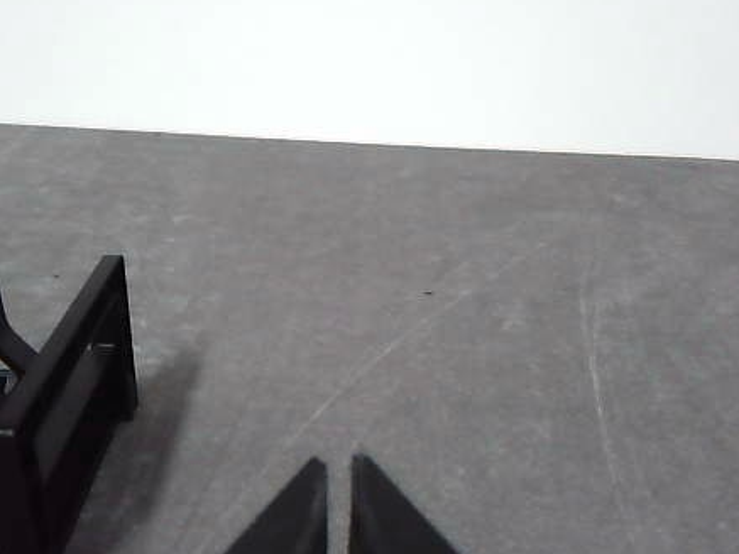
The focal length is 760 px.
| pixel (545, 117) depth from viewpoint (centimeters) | 73 |
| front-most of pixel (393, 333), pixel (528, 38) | pixel (393, 333) |
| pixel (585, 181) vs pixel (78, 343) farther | pixel (585, 181) |
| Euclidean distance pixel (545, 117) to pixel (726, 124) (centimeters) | 17 |
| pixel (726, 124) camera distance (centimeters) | 74 |
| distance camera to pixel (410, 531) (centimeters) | 9 |
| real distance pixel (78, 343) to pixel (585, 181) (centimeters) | 51 |
